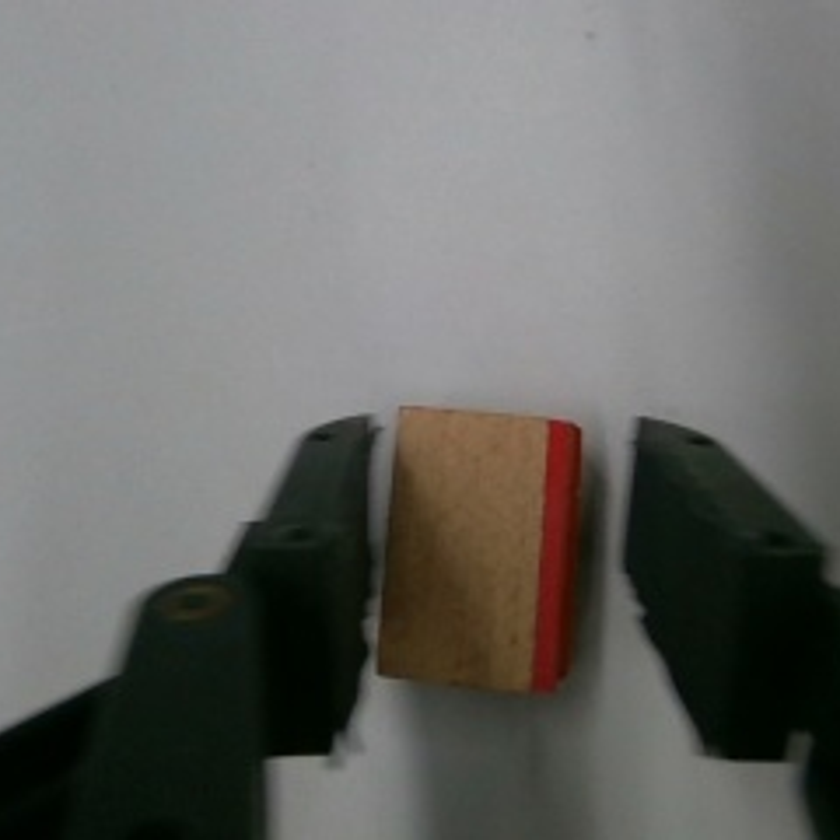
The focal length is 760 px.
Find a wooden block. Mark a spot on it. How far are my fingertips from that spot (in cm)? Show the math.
Where the fingertips would meet: pixel (485, 464), depth ≈ 11.2 cm
Wooden block: pixel (481, 537), depth ≈ 10.1 cm
Forward = object depth − fingertip depth = 10.1 − 11.2 = -1.1 cm
Right of the fingertips ≈ -0.2 cm
Down from the fingertips ≈ 0.9 cm
Distance = √(forward² + right² + down²) = √((-1.1)² + (-0.2)² + 0.9²) = 1.4 cm
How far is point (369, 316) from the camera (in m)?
0.12
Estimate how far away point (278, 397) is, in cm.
12.0
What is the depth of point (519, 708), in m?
0.11
